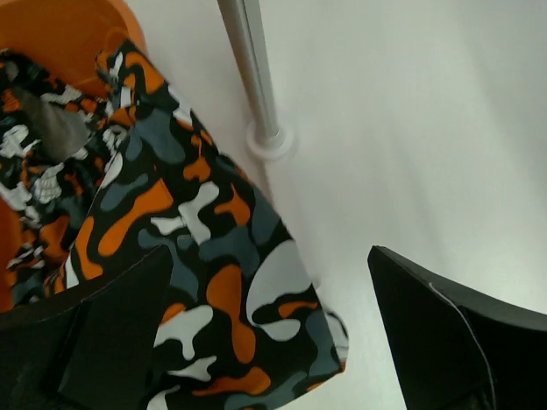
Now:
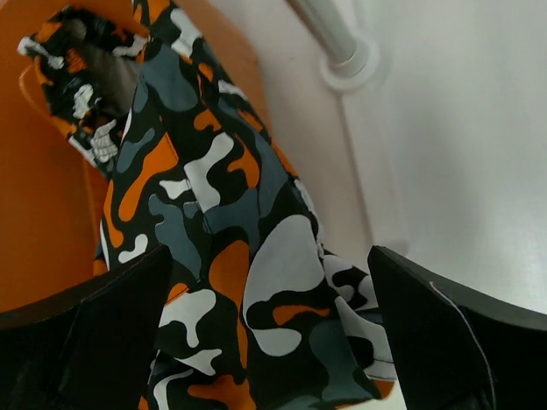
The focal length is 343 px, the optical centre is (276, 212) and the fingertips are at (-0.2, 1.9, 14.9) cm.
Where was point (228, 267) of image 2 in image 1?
[222, 287]
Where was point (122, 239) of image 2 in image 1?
[100, 271]
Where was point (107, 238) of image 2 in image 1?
[78, 272]
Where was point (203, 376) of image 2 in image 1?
[200, 383]
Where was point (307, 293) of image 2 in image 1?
[301, 294]
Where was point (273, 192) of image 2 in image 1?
[271, 225]
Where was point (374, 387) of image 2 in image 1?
[339, 362]
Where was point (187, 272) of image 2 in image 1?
[183, 293]
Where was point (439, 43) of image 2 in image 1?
[333, 134]
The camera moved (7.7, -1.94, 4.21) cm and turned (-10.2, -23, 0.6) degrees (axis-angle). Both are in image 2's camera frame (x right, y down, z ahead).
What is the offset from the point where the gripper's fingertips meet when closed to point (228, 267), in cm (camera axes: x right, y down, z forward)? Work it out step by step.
Match in image 1: (222, 287)
Lens distortion: small
Corrected for the turn = (222, 287) rotated by (10.2, 23, -0.6) degrees = (362, 225)
Shift in x = 362 - 228 = 134 px
Pixels from centre = 362 - 276 = 86 px
Depth = (focal length * move right - pixels from centre * move ahead) / shift = (343 * 7.7 - 86 * 4.21) / 134 = (2641.1 - 362.06) / 134 = 2279.04 / 134 = 17.0 cm
Right of the camera = (x - centre x) * depth / focal length = (228 - 276) * 17.0 / 343 = -2.4 cm
Down from the camera = (y - centre y) * depth / focal length = (267 - 212) * 17.0 / 343 = 2.7 cm
From the fingertips = (right, down, depth) - fingertips = (-2.4, 2.7, 17.0) - (-0.2, 1.9, 14.9) = (-2.2, 0.8, 2.1) cm
Would closing now pinch that exact spot? no
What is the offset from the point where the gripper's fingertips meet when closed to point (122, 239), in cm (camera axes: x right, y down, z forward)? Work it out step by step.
Match in image 1: (100, 271)
Lens distortion: small
Corrected for the turn = (100, 271) rotated by (10.2, 23, -0.6) degrees = (253, 207)
Shift in x = 253 - 122 = 131 px
Pixels from centre = 253 - 276 = -23 px
Depth = (focal length * move right - pixels from centre * move ahead) / shift = (343 * 7.7 - (-23) * 4.21) / 131 = (2641.1 - (-96.83)) / 131 = 2737.93 / 131 = 20.9 cm
Right of the camera = (x - centre x) * depth / focal length = (122 - 276) * 20.9 / 343 = -9.4 cm
Down from the camera = (y - centre y) * depth / focal length = (239 - 212) * 20.9 / 343 = 1.6 cm
From the fingertips = (right, down, depth) - fingertips = (-9.4, 1.6, 20.9) - (-0.2, 1.9, 14.9) = (-9.2, -0.3, 6.0) cm
Would closing now pinch that exact spot? no
